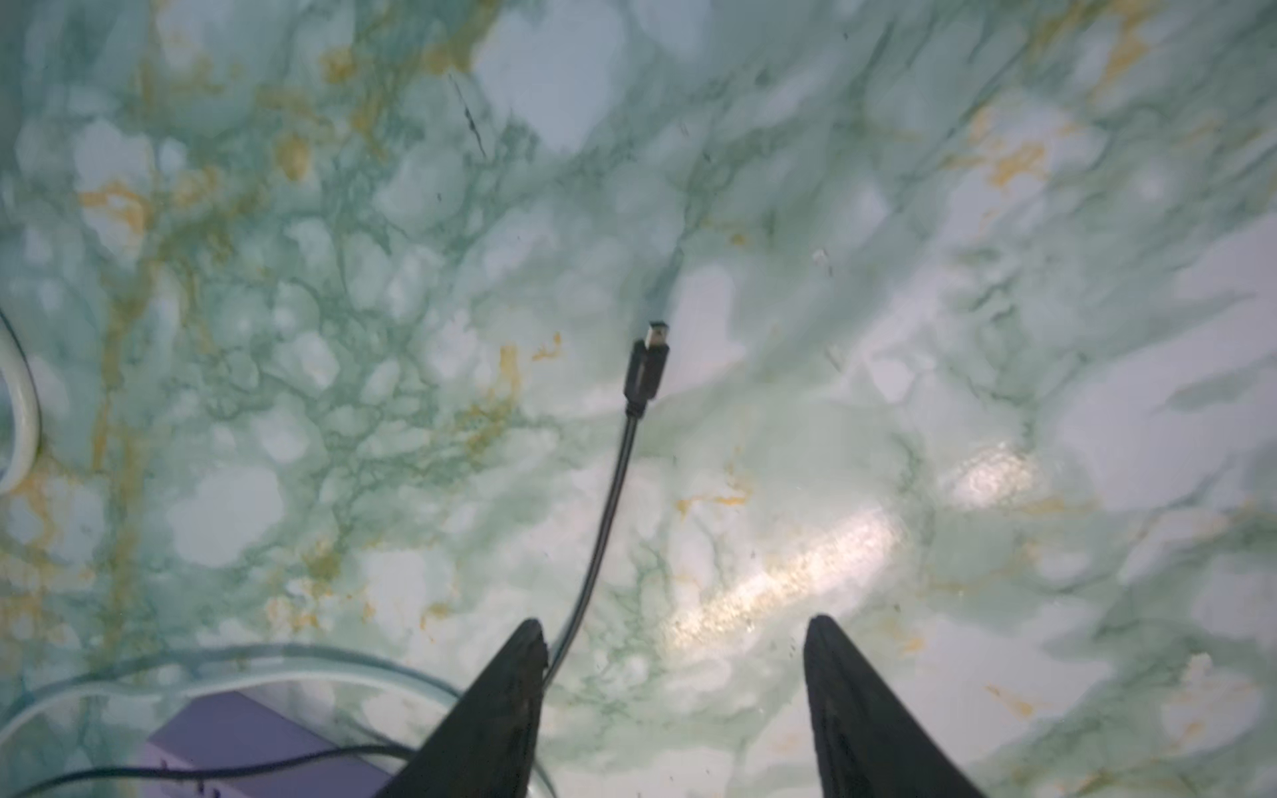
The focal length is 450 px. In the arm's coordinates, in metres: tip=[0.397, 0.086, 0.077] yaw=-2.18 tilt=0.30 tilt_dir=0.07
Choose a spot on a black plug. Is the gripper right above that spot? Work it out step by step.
Black plug: pixel (649, 353)
Going straight down, the gripper lands at: (702, 497)
Gap right in the image ≈ -0.018 m
Gap up in the image ≈ 0.050 m
Image right, in the arm's axes = (cos(yaw), sin(yaw)) = (cos(-2.18), sin(-2.18)) = (-0.572, -0.820)
Image up, in the arm's axes = (-sin(yaw), cos(yaw)) = (0.820, -0.572)
Move = gap right × image right + gap up × image up = -0.018 × (-0.572, -0.820) + 0.050 × (0.820, -0.572) = (0.051, -0.014) m
Target = tip + move = (0.397, 0.086) + (0.051, -0.014) = (0.448, 0.072) m
Distance to move = √(0.051² + (-0.014)²) = 0.053 m
Lined up (within 0.02 m)? 0.053 ≥ 0.02, so no
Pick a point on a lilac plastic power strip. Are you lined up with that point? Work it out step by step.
Lilac plastic power strip: pixel (223, 733)
Going straight down, the gripper lands at: (702, 497)
Gap right in the image ≈ -0.229 m
Gap up in the image ≈ -0.132 m
Image right, in the arm's axes = (cos(yaw), sin(yaw)) = (cos(-2.18), sin(-2.18)) = (-0.572, -0.820)
Image up, in the arm's axes = (-sin(yaw), cos(yaw)) = (0.820, -0.572)
Move = gap right × image right + gap up × image up = -0.229 × (-0.572, -0.820) + (-0.132) × (0.820, -0.572) = (0.023, 0.263) m
Target = tip + move = (0.397, 0.086) + (0.023, 0.263) = (0.420, 0.349) m
Distance to move = √(0.023² + 0.263²) = 0.264 m
Lined up (within 0.02 m)? 0.264 ≥ 0.02, so no
